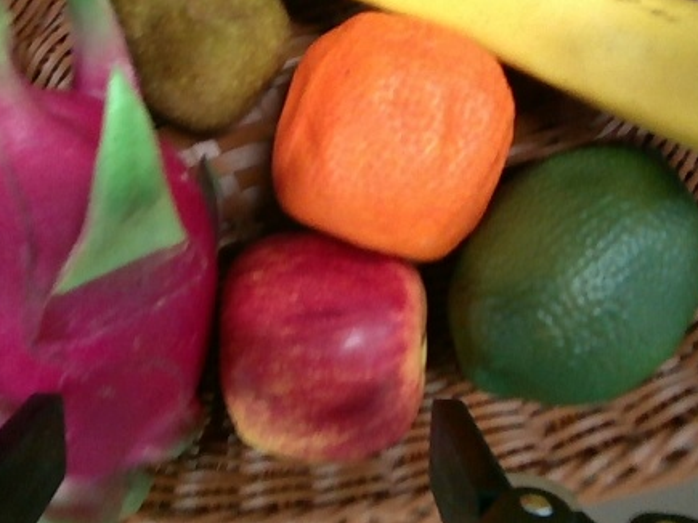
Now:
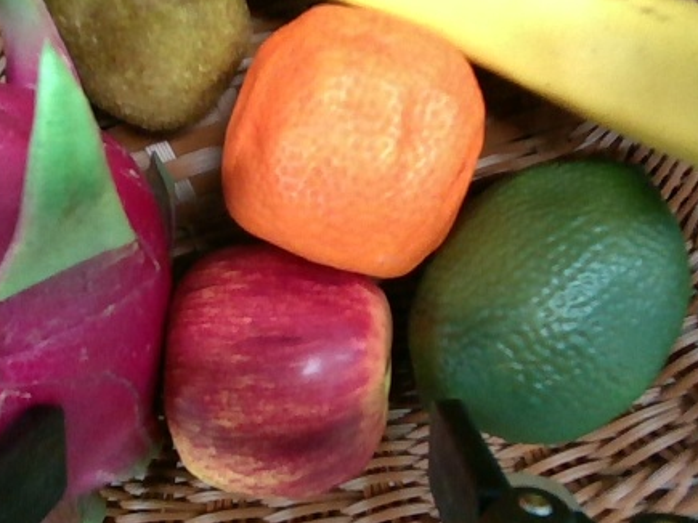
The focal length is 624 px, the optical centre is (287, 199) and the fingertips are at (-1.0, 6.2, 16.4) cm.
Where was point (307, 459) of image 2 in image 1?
[352, 421]
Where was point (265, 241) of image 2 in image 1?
[314, 228]
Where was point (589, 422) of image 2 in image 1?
[622, 383]
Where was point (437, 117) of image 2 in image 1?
[475, 114]
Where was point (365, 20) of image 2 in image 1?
[408, 26]
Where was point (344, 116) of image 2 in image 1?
[392, 114]
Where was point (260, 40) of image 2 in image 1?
[302, 45]
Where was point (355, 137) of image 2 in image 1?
[402, 133]
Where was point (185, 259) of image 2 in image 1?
[231, 248]
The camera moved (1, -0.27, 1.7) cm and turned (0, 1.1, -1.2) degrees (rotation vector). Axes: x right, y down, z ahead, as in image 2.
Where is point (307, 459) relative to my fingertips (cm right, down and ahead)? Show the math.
In image 1: (352, 421)
Lens distortion: small
With the camera's turn undone = (352, 421) rotated by (0, -1.1, 1.2) degrees = (335, 422)
Shift in y = 422 − 459 = -37 px
Pixels from centre = 422 − 199 = 223 px
Depth = (focal length × move down − pixels from centre × move ahead) / shift = (624 × (-0.27) − 223 × 1.7) / (-37) = (-168.48 − 379.1) / (-37) = -547.58 / (-37) = 14.8 cm
Right of the camera = (x − centre x) × depth / focal length = (307 − 287) × 14.8 / 624 = 0.5 cm
Down from the camera = (y − centre y) × depth / focal length = (459 − 199) × 14.8 / 624 = 6.2 cm
From the fingertips = (right, down, depth) − fingertips = (0.5, 6.2, 14.8) − (-1.0, 6.2, 16.4) = (1.5, 0.0, -1.6) cm
Would the fingertips close on that exact spot? yes
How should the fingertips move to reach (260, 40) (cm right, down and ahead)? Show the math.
In image 1: (302, 45)
Lens distortion: small
With the camera's turn undone = (302, 45) rotated by (0, -1.1, 1.2) degrees = (293, 45)
Shift in x = 293 − 260 = 33 px
Pixels from centre = 293 − 287 = 6 px
Depth = (focal length × move right − pixels from centre × move ahead) / shift = (624 × 1 − 6 × 1.7) / 33 = (624 − 10.2) / 33 = 613.8 / 33 = 18.6 cm
Right of the camera = (x − centre x) × depth / focal length = (260 − 287) × 18.6 / 624 = -0.8 cm
Down from the camera = (y − centre y) × depth / focal length = (40 − 199) × 18.6 / 624 = -4.7 cm
From the fingertips = (right, down, depth) − fingertips = (-0.8, -4.7, 18.6) − (-1.0, 6.2, 16.4) = (0.2, -10.9, 2.2) cm
Would the fingertips close on that exact spot? no
